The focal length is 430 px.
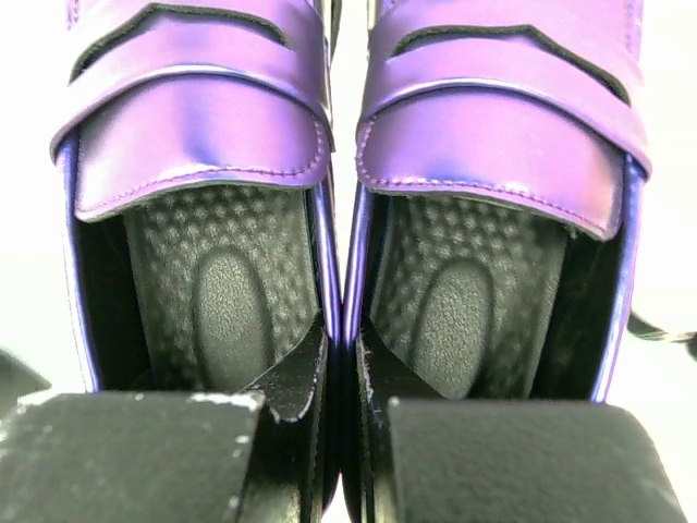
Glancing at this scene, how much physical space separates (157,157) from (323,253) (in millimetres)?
47

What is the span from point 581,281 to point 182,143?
0.385 ft

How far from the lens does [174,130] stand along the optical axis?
0.099m

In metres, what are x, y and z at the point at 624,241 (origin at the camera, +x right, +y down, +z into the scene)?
(0.075, -0.005, 0.115)

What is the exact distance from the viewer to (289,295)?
0.136 metres

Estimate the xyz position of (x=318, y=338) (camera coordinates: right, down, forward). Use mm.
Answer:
(-8, 20, 109)

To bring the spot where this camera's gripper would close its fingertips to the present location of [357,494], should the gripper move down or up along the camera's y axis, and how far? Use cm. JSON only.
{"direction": "down", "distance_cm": 4.3}

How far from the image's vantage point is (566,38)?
0.344 ft

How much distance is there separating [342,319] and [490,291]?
0.052 metres

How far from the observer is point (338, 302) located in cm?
11.7

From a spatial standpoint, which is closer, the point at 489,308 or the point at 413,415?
the point at 413,415

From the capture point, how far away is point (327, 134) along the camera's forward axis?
0.114 m

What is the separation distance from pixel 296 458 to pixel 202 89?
85mm

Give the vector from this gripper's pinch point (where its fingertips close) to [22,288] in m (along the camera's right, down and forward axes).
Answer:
(-0.395, 0.015, 0.362)

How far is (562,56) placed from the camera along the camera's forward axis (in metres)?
0.108

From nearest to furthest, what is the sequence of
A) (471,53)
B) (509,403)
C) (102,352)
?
(509,403) < (471,53) < (102,352)

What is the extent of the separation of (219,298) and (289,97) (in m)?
0.067

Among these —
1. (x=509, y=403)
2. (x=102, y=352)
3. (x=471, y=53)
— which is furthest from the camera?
(x=102, y=352)

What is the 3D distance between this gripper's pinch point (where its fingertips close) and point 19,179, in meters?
0.576

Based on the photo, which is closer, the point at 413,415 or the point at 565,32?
the point at 413,415

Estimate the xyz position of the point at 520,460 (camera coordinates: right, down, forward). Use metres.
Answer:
(0.013, 0.015, 0.031)

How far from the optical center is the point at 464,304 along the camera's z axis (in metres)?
0.137

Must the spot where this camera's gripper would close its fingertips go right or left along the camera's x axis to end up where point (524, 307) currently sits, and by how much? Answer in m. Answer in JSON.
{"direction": "right", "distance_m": 0.059}

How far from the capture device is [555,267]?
0.137m

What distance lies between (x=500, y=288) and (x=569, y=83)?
6.3cm

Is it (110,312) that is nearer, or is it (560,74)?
(560,74)

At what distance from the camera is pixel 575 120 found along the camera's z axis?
4.09 inches
